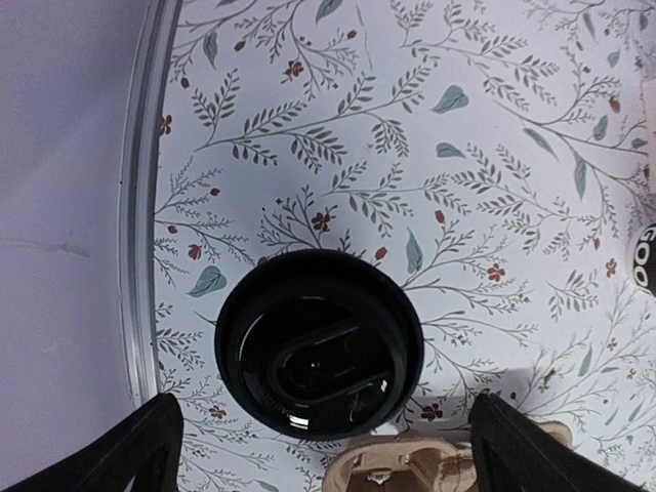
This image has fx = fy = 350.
Input: Estimate the vertical offset, in the gripper's own frame, from the end-effector axis to the brown cup carrier located at (408,461). No need to be exact.
Output: 20 cm down
Input: Along the gripper's forward direction, how far do the fingertips have left to the brown cup carrier located at (408,461)? No need to be exact.
Output: about 9 cm
Input: How far left or right should I steer the arm to line up with the brown cup carrier located at (408,461)? No need to be exact.
Output: 7 cm to the right
Input: How far does the hand need to go straight ahead to be even with the black lid located at (320,342)? No need to be exact.
Output: about 3 cm
